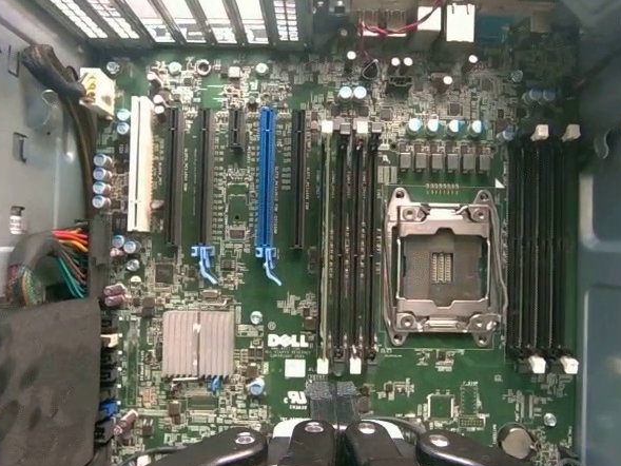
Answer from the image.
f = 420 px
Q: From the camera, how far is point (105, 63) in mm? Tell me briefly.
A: In camera coordinates, point (105, 63) has a depth of 279 mm.
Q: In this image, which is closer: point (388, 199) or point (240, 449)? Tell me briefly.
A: Comparing point (388, 199) and point (240, 449), the smaller distance from the camera belongs to point (240, 449).
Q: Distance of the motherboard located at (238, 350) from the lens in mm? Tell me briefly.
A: The motherboard located at (238, 350) appears at a camera distance of 272 mm.
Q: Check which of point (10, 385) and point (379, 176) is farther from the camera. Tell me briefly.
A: Given point (10, 385) and point (379, 176), the farther one from the lens is point (379, 176).
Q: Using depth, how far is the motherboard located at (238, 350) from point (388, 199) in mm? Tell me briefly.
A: As the crow flies, the motherboard located at (238, 350) to point (388, 199) is 140 mm.
